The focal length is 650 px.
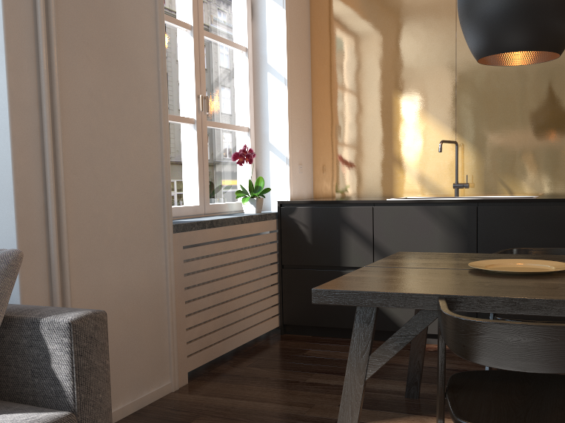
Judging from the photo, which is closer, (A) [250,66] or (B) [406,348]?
(B) [406,348]

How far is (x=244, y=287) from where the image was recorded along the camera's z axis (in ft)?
12.7

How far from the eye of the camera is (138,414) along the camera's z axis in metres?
2.87

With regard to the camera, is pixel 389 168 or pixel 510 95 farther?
pixel 389 168

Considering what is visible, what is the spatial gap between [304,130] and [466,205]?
1444 millimetres

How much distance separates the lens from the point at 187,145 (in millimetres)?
26051

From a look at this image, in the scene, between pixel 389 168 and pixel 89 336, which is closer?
pixel 89 336

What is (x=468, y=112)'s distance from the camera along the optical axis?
4.43 metres

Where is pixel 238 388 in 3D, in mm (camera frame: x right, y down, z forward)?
(-214, 870, 3189)

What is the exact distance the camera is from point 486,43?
2160 mm

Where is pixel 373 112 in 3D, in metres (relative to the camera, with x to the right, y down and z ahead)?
(0.65, -0.71, 4.71)

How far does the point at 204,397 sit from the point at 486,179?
2.46 meters

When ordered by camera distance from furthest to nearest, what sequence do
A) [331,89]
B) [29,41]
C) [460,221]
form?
[331,89] > [460,221] > [29,41]

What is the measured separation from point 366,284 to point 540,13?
1012 millimetres

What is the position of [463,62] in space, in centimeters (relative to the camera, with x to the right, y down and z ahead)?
(123, -101, 444)

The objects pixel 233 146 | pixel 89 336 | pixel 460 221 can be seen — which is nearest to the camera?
pixel 89 336

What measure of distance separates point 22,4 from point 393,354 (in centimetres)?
175

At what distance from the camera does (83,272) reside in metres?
2.63

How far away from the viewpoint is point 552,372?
4.75ft

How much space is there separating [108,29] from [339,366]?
80.0 inches

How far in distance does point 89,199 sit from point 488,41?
162 centimetres

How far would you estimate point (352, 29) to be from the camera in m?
4.74

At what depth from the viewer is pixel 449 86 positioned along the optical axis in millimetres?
4480
